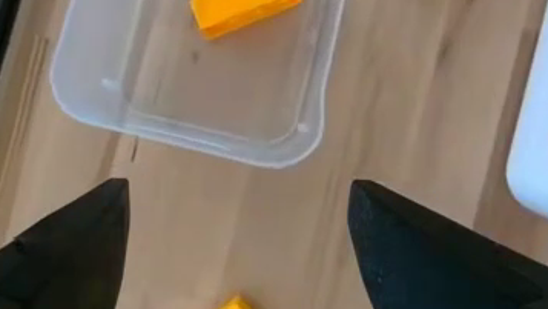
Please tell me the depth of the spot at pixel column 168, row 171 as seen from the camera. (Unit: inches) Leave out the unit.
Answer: 12.5
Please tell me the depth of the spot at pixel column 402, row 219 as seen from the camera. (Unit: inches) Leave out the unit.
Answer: 3.6
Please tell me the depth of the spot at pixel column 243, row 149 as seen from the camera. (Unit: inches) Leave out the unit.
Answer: 12.5
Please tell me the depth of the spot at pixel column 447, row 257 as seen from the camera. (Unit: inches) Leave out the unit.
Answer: 3.1
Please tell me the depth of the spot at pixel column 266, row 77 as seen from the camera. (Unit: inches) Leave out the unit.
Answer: 12.5
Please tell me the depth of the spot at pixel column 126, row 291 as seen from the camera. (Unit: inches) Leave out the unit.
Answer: 12.5
